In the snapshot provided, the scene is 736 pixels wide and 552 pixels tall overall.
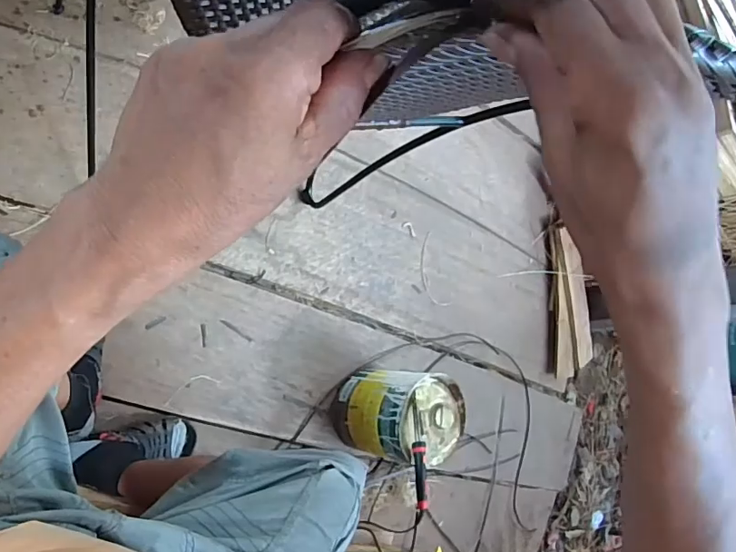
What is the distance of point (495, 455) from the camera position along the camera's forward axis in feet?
4.506

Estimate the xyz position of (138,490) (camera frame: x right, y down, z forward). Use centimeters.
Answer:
(-29.7, 29.0, 66.2)

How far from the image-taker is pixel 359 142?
119.2 cm

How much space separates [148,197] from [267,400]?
33.30 inches

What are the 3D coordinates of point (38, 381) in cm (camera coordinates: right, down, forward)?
(-12.7, 4.2, 18.8)

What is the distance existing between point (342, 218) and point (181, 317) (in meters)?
0.391

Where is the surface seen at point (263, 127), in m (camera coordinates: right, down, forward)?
(-0.032, -0.048, 0.175)

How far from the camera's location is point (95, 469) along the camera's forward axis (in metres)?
0.680

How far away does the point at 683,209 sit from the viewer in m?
0.162

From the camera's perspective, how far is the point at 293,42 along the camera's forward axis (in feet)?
0.570

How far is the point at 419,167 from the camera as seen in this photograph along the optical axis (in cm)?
127.2

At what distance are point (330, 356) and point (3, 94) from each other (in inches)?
30.38

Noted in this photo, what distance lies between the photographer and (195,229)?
0.617ft

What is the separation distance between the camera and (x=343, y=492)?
2.023ft

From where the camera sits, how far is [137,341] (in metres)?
0.847
